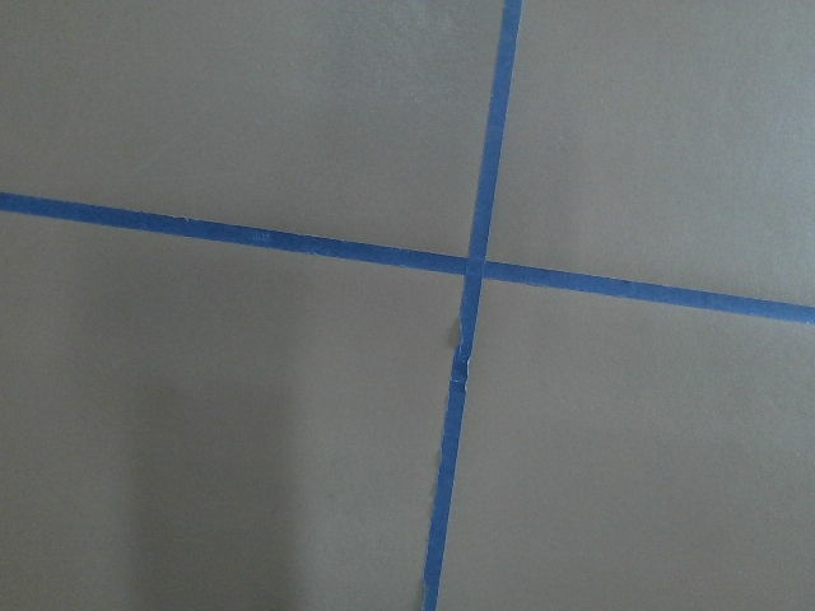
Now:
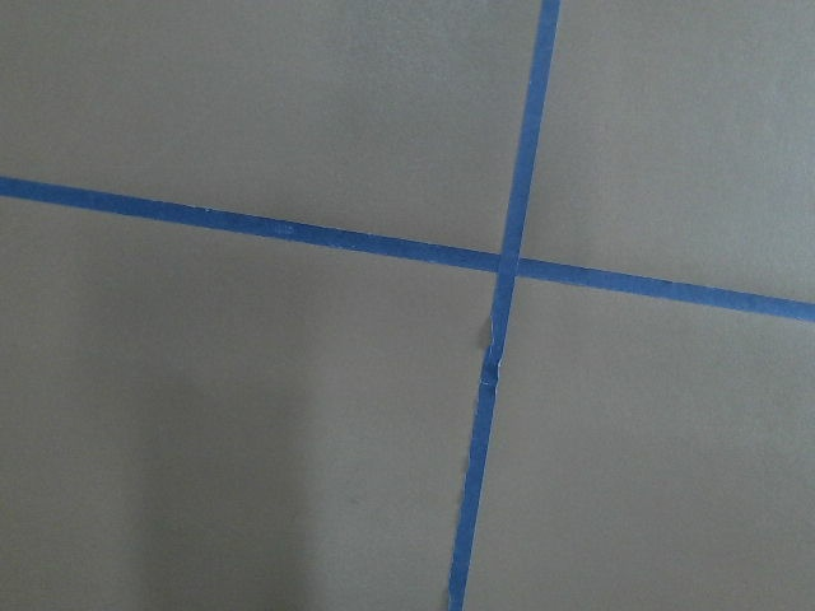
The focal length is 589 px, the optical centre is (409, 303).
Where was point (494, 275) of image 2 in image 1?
[462, 278]
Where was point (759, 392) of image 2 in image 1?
[715, 385]
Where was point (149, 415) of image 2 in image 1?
[134, 417]
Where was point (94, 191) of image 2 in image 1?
[80, 203]
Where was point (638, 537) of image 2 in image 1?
[604, 525]
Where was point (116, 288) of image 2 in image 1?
[101, 295]
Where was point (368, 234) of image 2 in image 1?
[342, 241]
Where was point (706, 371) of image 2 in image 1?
[664, 365]
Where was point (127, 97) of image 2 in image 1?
[110, 114]
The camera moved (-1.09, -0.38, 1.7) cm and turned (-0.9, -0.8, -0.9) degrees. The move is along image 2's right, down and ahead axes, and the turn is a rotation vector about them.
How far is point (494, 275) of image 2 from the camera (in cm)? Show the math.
Match in image 1: (462, 278)
Lens distortion: small
Without the rotation = (462, 278) rotated by (0.9, 0.8, 0.9) degrees = (471, 270)
Shift in x = 471 - 494 = -23 px
Pixels from centre = 471 - 409 = 62 px
Depth = (focal length · move right - pixels from centre · move ahead) / shift = (589 · (-1.09) - 62 · 1.7) / (-23) = (-642.01 - 105.4) / (-23) = -747.41 / (-23) = 32.5 cm
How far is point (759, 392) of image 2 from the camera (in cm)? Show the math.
Match in image 1: (715, 385)
Lens distortion: small
Without the rotation = (715, 385) rotated by (0.9, 0.8, 0.9) degrees = (724, 381)
Shift in x = 724 - 759 = -35 px
Pixels from centre = 724 - 409 = 315 px
Depth = (focal length · move right - pixels from centre · move ahead) / shift = (589 · (-1.09) - 315 · 1.7) / (-35) = (-642.01 - 535.5) / (-35) = -1177.51 / (-35) = 33.6 cm
